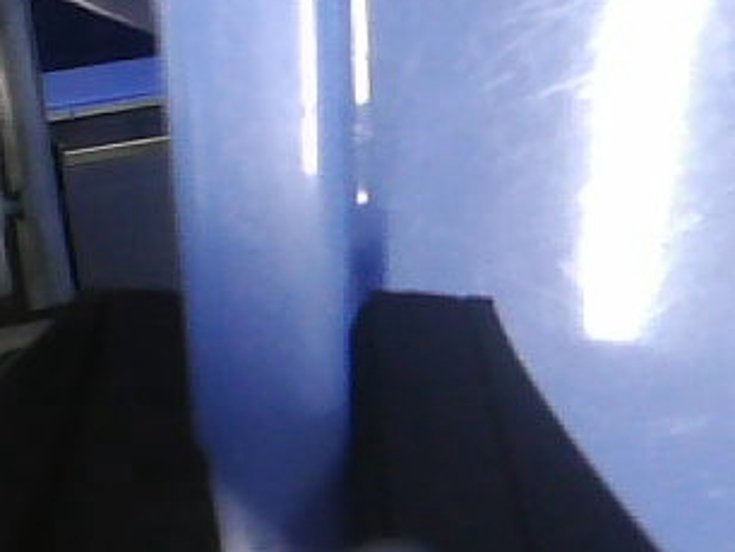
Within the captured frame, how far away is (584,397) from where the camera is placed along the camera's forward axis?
0.548 ft

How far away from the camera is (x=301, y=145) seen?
92mm

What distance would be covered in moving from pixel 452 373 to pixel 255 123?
26 millimetres

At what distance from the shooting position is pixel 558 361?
16.3 cm

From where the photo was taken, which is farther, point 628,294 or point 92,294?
point 628,294

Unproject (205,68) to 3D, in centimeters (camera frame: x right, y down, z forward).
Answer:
(-1.2, -1.6, 9.0)

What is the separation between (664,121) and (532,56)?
1.9cm

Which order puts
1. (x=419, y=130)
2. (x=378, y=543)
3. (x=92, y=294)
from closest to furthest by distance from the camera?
(x=378, y=543)
(x=92, y=294)
(x=419, y=130)

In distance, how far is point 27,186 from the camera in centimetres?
21.1

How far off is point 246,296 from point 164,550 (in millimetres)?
23

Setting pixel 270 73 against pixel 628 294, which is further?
pixel 628 294

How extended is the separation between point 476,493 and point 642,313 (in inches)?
3.31

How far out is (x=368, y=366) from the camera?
0.323 feet

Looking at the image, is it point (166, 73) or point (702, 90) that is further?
point (702, 90)

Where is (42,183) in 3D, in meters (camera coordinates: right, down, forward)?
(-0.059, -0.017, 0.213)

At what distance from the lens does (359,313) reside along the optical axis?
0.106 metres

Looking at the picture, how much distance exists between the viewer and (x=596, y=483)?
8.8 centimetres

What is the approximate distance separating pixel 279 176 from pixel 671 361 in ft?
0.295

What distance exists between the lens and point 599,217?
155mm

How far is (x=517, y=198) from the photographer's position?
5.97 inches

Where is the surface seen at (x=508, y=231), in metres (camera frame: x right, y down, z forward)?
(0.018, -0.006, 0.153)

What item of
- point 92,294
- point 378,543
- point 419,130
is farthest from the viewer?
point 419,130
